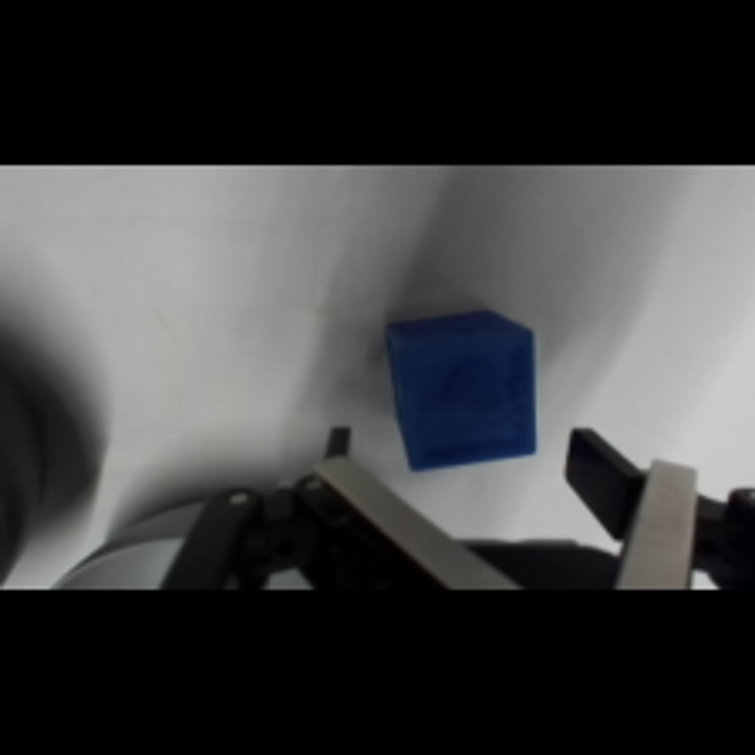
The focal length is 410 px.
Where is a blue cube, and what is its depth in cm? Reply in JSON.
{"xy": [463, 382], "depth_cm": 15.5}
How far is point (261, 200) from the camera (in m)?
0.18
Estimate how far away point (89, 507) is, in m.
0.21
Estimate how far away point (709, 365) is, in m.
0.22
